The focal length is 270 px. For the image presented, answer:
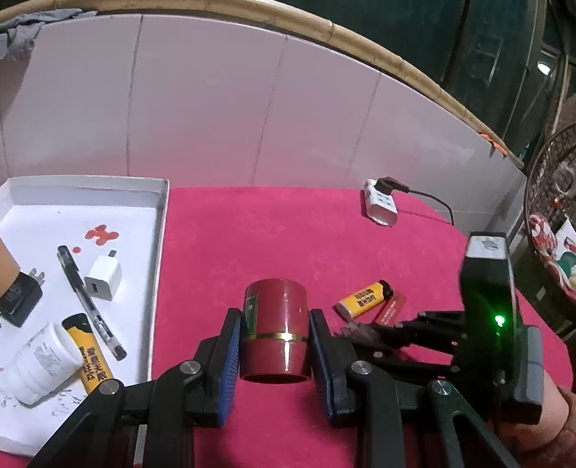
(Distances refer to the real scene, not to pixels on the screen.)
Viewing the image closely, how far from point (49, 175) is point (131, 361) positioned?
0.29m

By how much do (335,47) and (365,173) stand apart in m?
0.26

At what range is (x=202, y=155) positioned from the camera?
1.206ft

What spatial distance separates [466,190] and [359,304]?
2.796 feet

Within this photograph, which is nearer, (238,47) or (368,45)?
(238,47)

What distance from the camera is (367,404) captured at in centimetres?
6.0

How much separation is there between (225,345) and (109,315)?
164 mm

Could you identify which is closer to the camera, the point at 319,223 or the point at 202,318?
the point at 202,318

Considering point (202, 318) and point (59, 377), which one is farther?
point (202, 318)

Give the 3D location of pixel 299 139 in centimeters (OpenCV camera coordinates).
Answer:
(2.0, -15.4, 42.7)

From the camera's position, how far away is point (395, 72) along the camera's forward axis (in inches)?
18.70

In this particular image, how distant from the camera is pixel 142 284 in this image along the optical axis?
222 millimetres

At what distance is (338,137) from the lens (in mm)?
459

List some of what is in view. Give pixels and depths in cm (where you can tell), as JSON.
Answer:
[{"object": "black plug", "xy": [20, 300]}, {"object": "white bottle", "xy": [42, 361]}, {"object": "dark red cylindrical can", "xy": [276, 317], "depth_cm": 10.1}, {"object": "yellow lighter", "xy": [90, 357], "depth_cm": 13.8}, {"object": "white tray", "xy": [158, 247]}, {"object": "lighters", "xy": [365, 302], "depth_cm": 26.8}]

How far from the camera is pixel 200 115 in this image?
332mm

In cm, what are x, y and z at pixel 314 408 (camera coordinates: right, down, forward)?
(2.2, 13.1, 17.4)

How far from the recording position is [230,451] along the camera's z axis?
0.13 metres

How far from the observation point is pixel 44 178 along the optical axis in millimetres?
241
